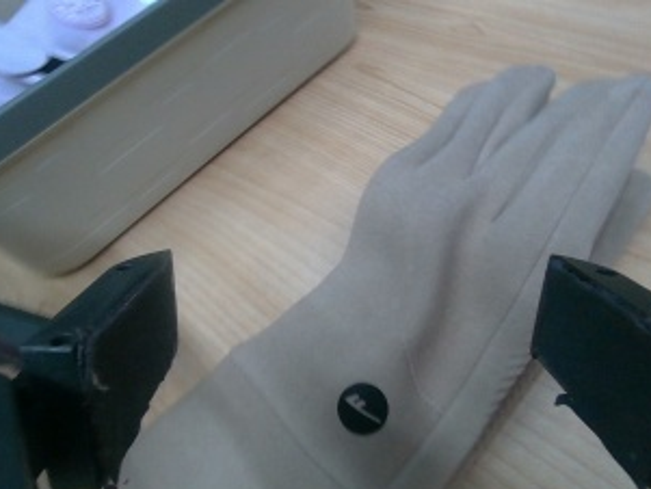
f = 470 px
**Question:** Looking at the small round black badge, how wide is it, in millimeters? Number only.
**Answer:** 16

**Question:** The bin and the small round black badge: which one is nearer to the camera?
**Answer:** small round black badge

